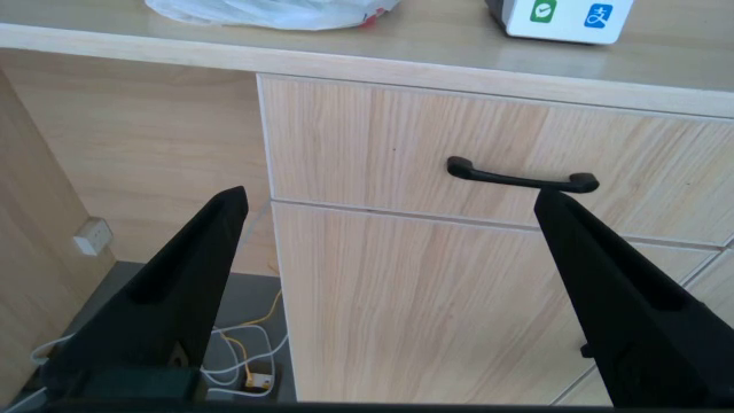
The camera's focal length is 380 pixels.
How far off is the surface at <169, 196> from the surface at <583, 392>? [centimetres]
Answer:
111.4 centimetres.
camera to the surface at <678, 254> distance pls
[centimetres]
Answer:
39.0 centimetres.
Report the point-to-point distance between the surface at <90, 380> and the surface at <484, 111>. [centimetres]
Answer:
31.0 centimetres.
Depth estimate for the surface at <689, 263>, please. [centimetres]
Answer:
39.7 centimetres.
